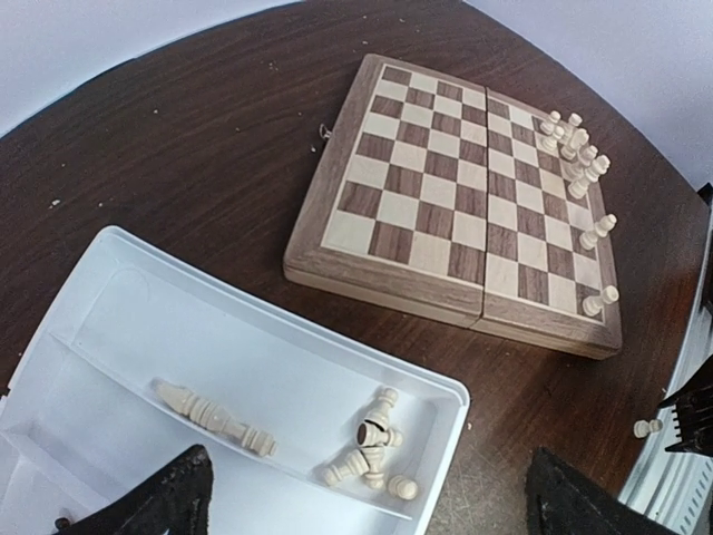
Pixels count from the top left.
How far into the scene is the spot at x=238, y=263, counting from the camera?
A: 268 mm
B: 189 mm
A
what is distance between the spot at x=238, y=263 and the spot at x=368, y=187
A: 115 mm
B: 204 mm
A
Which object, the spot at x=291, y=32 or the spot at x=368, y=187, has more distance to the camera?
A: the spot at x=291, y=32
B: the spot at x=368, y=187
A
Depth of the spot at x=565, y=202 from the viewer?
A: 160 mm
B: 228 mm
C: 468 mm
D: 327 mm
D
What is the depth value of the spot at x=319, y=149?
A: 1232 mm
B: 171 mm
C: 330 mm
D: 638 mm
C
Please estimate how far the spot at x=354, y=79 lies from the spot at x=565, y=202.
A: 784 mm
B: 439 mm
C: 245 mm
C
